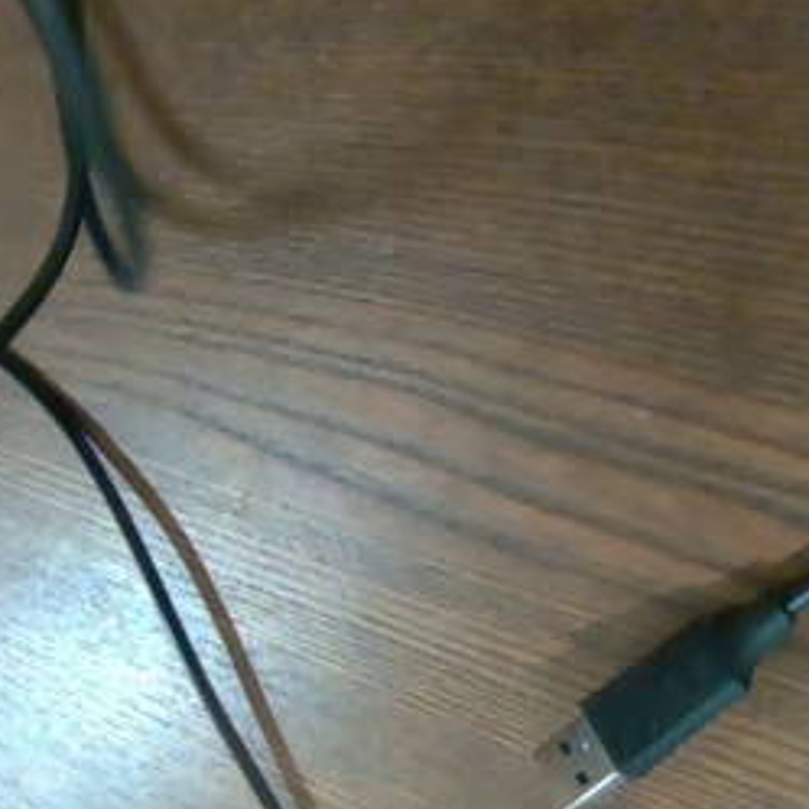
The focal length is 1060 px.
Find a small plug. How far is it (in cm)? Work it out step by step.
Location: (670, 693)
Opposite edges: (637, 660), (691, 733)
Size in the image = √((691 - 637)² + (733 - 660)²) = 91 px
Actual size ≈ 1.5 cm
Distance from the camera = focal length × actual size / size in the image = 1060 × 1.5 / 91 = 17.5 cm
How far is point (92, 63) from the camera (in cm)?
22.5
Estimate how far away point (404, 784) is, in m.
0.21
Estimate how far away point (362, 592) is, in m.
0.21
